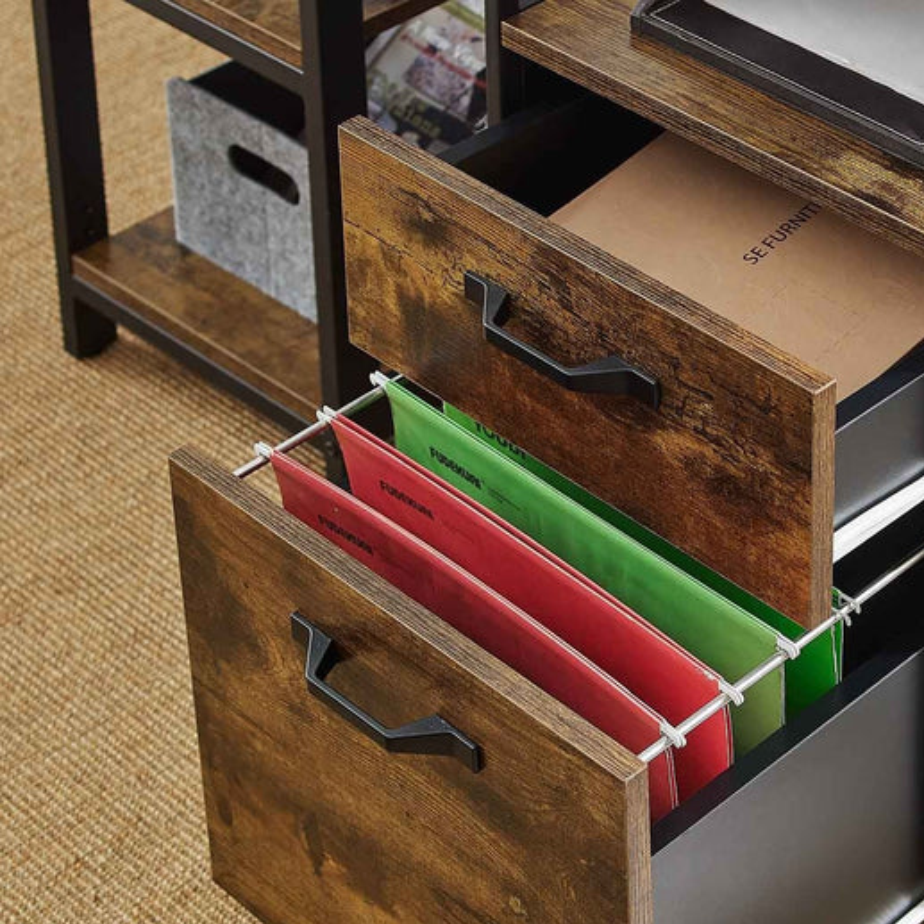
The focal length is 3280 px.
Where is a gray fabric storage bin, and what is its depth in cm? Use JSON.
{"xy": [243, 181], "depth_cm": 245.0}
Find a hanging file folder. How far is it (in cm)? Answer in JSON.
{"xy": [798, 669], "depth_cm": 181.3}
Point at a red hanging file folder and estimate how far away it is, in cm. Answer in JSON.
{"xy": [478, 617], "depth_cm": 172.0}
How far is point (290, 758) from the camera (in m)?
1.820
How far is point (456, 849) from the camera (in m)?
1.726
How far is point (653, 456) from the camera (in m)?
1.699
